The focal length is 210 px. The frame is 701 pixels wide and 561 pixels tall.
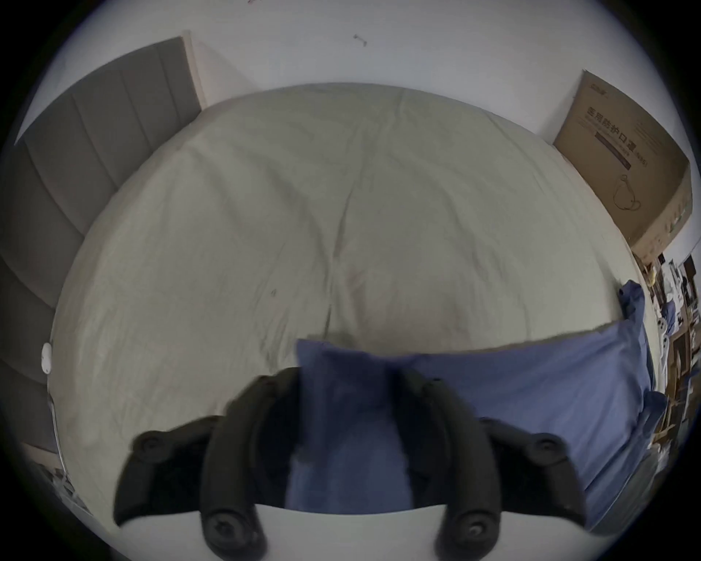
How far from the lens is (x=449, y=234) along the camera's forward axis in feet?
0.458

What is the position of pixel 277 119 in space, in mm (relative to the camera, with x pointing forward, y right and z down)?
(257, -120, -264)

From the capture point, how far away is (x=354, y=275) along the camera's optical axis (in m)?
0.123

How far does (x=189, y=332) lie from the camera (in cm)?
10.4

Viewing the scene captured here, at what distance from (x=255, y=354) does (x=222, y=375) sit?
25 millimetres

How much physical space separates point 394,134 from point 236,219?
21.6cm

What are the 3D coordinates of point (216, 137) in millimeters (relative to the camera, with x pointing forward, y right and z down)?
(244, -225, -242)

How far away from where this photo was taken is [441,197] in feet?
0.523

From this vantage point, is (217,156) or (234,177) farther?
(217,156)

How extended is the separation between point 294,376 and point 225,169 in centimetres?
22.6

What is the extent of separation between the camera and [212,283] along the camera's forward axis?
120mm

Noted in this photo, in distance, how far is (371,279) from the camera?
0.400ft

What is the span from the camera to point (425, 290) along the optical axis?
119 mm

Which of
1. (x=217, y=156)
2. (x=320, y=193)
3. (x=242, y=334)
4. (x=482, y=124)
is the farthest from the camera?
(x=482, y=124)

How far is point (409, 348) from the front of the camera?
103 millimetres

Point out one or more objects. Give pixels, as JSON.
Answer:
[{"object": "grey headboard", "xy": [95, 152]}, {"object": "shirt", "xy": [531, 383]}]

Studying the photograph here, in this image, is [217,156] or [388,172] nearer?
[388,172]

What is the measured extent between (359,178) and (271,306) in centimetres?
12.9
